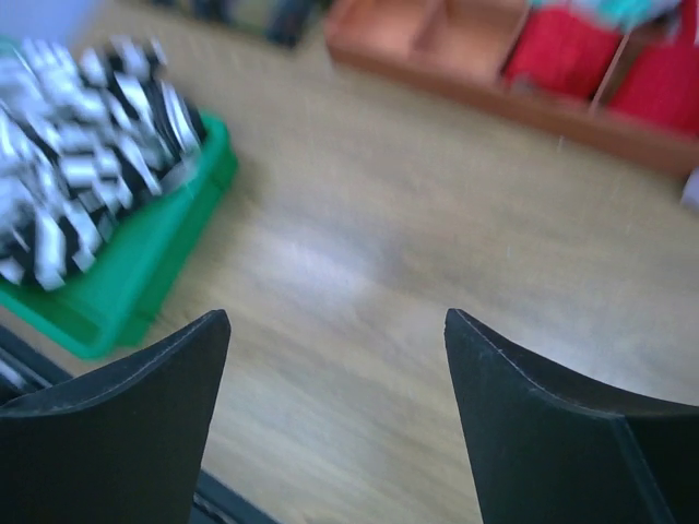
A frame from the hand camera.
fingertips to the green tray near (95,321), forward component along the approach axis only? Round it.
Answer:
Estimated 6 in.
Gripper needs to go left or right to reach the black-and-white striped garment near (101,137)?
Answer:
I'm going with left.
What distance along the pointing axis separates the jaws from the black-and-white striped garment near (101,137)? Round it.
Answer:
Estimated 13 in.
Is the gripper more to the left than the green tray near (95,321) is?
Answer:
No.
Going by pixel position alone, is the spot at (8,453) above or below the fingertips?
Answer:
In the picture, the spot at (8,453) is below the fingertips.
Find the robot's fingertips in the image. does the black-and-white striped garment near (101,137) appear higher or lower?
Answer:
In the image, the black-and-white striped garment near (101,137) appears higher than the robot's fingertips.
